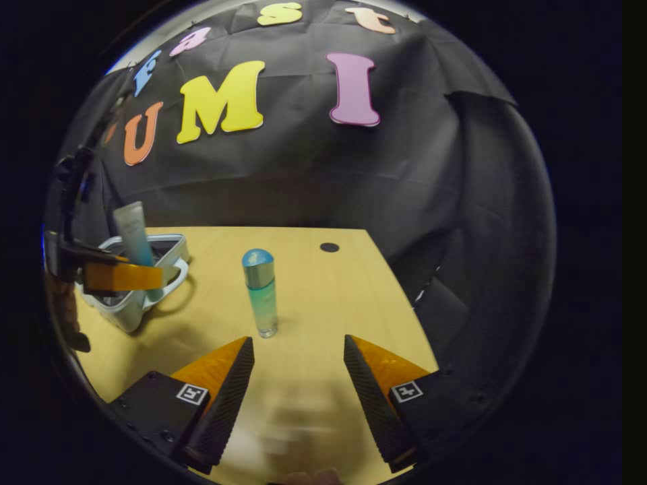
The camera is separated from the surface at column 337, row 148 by 669 millimeters.
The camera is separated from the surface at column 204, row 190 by 707 millimeters.
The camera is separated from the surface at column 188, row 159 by 647 millimeters.
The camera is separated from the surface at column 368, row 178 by 723 millimeters.
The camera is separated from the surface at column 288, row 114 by 603 millimeters.
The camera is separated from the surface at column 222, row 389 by 69 millimeters.
